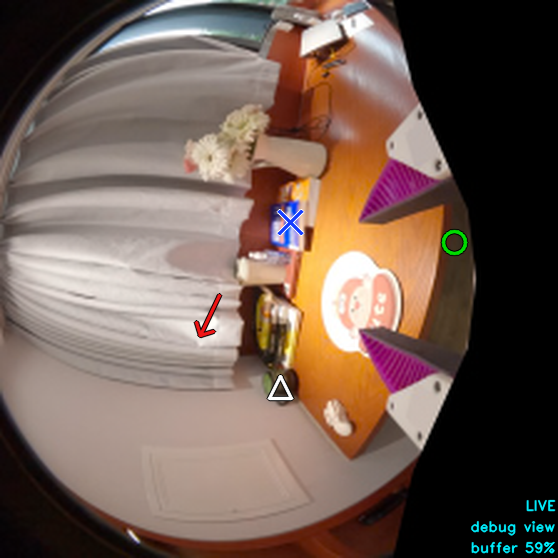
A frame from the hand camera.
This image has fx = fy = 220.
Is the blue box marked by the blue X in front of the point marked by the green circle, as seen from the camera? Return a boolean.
True
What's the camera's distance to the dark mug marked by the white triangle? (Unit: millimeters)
The dark mug marked by the white triangle has a depth from the camera of 628 millimeters.
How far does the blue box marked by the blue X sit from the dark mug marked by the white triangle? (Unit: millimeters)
The direct distance between the dark mug marked by the white triangle and the blue box marked by the blue X works out to 513 millimeters.
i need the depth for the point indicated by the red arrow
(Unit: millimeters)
The depth at the point indicated by the red arrow is 579 millimeters.
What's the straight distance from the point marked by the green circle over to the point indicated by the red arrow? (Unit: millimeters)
A straight line from the point marked by the green circle to the point indicated by the red arrow would be 1195 millimeters long.
